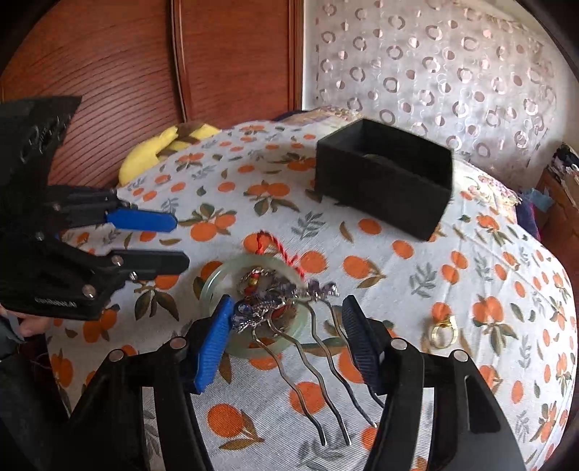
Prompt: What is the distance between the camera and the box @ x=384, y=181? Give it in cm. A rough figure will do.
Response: 17 centimetres

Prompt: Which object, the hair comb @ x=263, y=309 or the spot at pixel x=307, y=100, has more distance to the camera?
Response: the spot at pixel x=307, y=100

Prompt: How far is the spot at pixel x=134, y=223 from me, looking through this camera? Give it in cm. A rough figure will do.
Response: 15 centimetres

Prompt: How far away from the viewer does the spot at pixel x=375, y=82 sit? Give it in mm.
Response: 1470 millimetres

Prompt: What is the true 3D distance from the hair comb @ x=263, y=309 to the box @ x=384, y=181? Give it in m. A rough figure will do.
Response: 0.14 metres

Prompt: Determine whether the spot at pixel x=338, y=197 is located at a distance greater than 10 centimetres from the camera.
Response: yes

